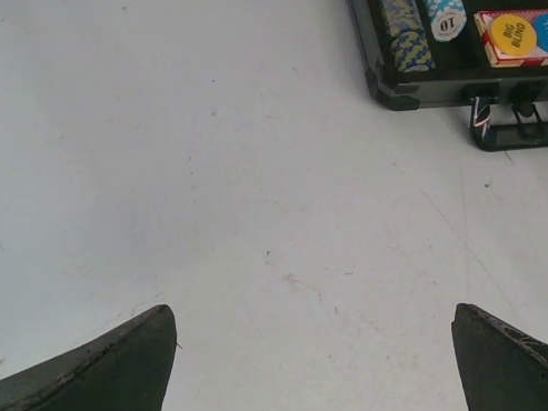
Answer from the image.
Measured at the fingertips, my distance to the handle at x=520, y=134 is 17.6 in.
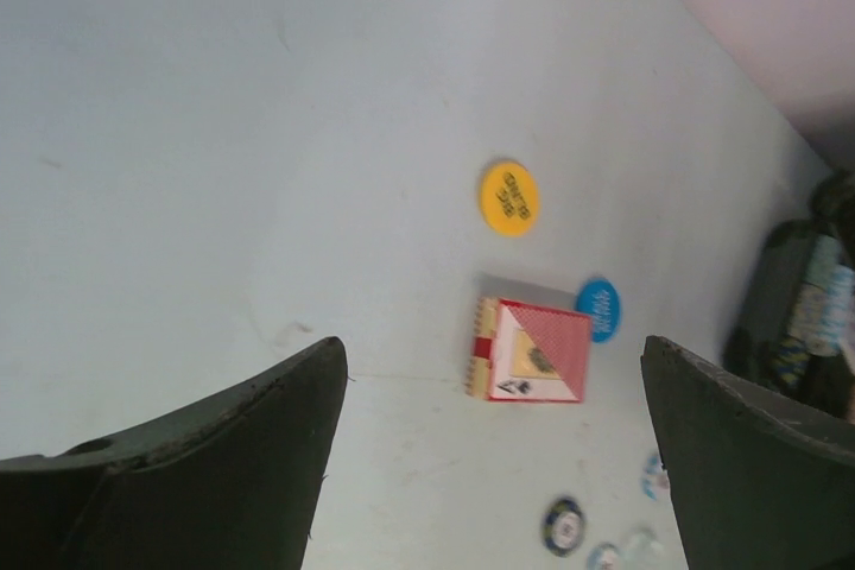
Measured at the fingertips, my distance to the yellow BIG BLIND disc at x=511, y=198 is 8.4 in.
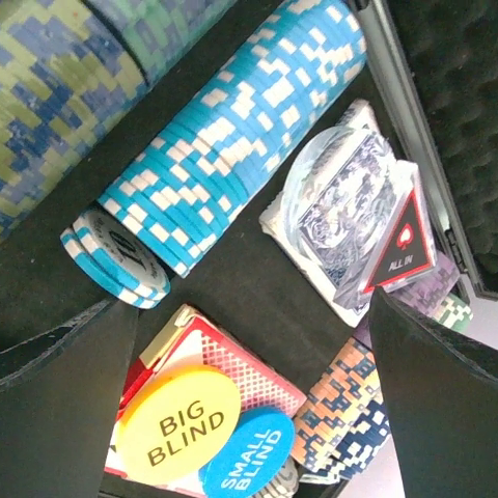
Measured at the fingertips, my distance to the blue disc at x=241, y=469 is 3.8 in.
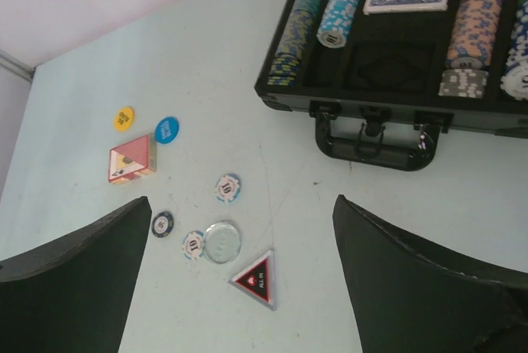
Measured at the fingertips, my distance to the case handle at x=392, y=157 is 11.2 in.
